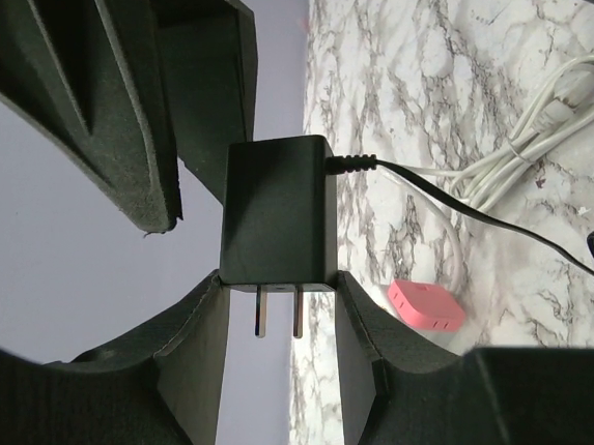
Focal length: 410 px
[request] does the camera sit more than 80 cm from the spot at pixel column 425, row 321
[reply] No.
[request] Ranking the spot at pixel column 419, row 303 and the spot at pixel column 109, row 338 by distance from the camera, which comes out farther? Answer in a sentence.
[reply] Of the spot at pixel column 419, row 303 and the spot at pixel column 109, row 338, the more distant from the viewpoint is the spot at pixel column 109, row 338.
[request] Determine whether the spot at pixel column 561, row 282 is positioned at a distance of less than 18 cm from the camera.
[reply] No.
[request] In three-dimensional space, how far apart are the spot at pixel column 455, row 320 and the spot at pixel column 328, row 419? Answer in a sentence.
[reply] The distance of the spot at pixel column 455, row 320 from the spot at pixel column 328, row 419 is about 33 cm.
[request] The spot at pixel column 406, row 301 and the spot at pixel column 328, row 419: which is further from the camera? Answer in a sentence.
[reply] Between the spot at pixel column 406, row 301 and the spot at pixel column 328, row 419, the more distant from the lens is the spot at pixel column 328, row 419.
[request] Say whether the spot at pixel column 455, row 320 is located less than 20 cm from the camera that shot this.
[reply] No.
